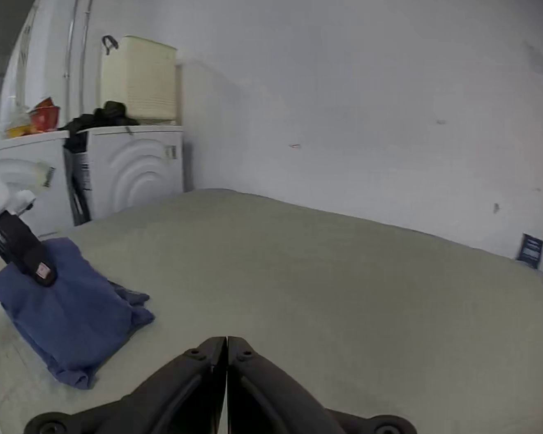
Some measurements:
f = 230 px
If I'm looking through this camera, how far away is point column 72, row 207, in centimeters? 64.7 centimeters
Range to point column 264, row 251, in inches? 21.5 inches
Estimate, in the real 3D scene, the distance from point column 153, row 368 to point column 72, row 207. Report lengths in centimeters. 77.6 centimeters
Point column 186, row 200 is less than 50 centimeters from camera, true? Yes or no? no
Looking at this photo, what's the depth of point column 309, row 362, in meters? 0.253 meters
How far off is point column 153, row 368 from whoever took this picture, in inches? 8.2 inches
